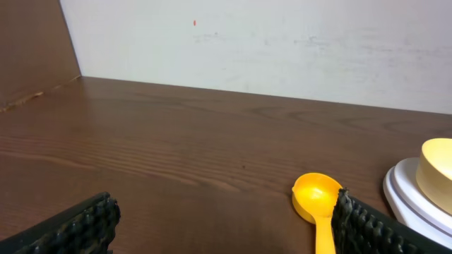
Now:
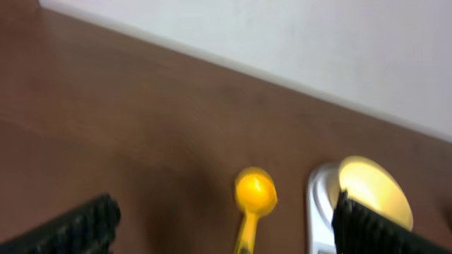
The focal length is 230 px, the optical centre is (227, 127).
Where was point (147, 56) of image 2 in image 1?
[175, 96]
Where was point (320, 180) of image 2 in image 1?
[397, 171]
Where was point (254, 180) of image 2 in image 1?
[315, 188]
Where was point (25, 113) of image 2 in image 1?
[62, 153]
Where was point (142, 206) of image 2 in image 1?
[185, 229]
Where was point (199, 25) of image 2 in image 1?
[220, 60]
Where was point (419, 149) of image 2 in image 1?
out of view
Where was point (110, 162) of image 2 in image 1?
[145, 187]
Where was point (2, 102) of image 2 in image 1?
[42, 146]
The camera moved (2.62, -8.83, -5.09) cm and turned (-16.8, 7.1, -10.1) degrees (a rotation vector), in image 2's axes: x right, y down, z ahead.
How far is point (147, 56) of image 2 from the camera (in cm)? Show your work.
In image 1: (175, 96)
Lens distortion: small
Corrected for the turn = (175, 96) rotated by (16.8, -7.1, 10.1) degrees = (151, 7)
Parallax in y = 7 - 56 = -49 px
Pixels from centre = 7 - 127 = -120 px
Depth = (focal length * move down - pixels from centre * move ahead) / parallax = (230 * (-8.83) - (-120) * (-5.09)) / (-49) = (-2030.9 - 610.8) / (-49) = -2641.7 / (-49) = 53.9 cm
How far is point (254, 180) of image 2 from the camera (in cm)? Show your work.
In image 1: (315, 188)
Lens distortion: small
Corrected for the turn = (315, 188) rotated by (16.8, -7.1, 10.1) degrees = (276, 129)
Parallax in y = 129 - 180 = -51 px
Pixels from centre = 129 - 127 = 2 px
Depth = (focal length * move down - pixels from centre * move ahead) / parallax = (230 * (-8.83) - 2 * (-5.09)) / (-51) = (-2030.9 - (-10.18)) / (-51) = -2020.72 / (-51) = 39.6 cm
